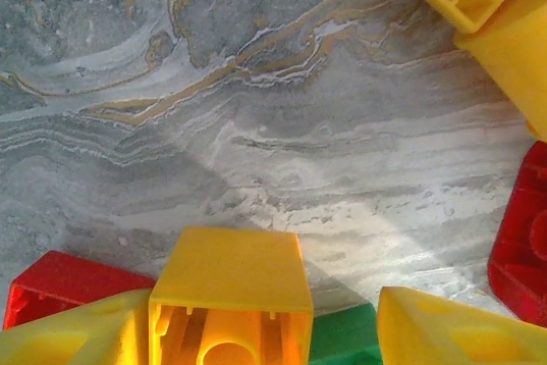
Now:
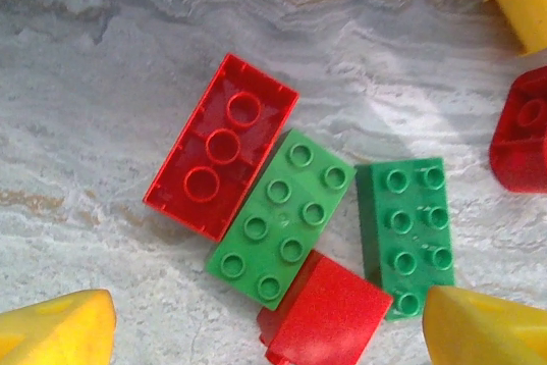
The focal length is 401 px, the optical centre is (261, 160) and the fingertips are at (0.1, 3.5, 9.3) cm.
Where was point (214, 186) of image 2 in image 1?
out of view
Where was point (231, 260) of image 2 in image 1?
out of view
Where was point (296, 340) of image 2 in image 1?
out of view
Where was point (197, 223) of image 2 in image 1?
out of view
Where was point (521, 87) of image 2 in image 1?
[537, 171]
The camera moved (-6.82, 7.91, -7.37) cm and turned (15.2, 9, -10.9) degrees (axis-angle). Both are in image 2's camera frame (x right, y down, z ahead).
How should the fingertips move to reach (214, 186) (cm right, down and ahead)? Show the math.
Same point in image 1: out of view, so can't triangulate
Depth by eye ≈ 15.0 cm
Right of the camera = (x - centre x) × depth / focal length = (214 - 261) × 15.0 / 401 = -1.8 cm
Down from the camera = (y - centre y) × depth / focal length = (186 - 160) × 15.0 / 401 = 1.0 cm
From the fingertips = (right, down, depth) - fingertips = (-1.8, 1.0, 15.0) - (0.1, 3.5, 9.3) = (-1.9, -2.5, 5.7) cm
If I closed now, would that point be between the fingertips? no
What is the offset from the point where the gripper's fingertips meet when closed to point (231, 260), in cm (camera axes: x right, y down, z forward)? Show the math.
Same point in image 1: out of view, so can't triangulate
Depth by eye ≈ 14.9 cm
Right of the camera = (x - centre x) × depth / focal length = (231 - 261) × 14.9 / 401 = -1.1 cm
Down from the camera = (y - centre y) × depth / focal length = (260 - 160) × 14.9 / 401 = 3.7 cm
From the fingertips = (right, down, depth) - fingertips = (-1.1, 3.7, 14.9) - (0.1, 3.5, 9.3) = (-1.2, 0.2, 5.6) cm
If I closed now, would that point be between the fingertips? no
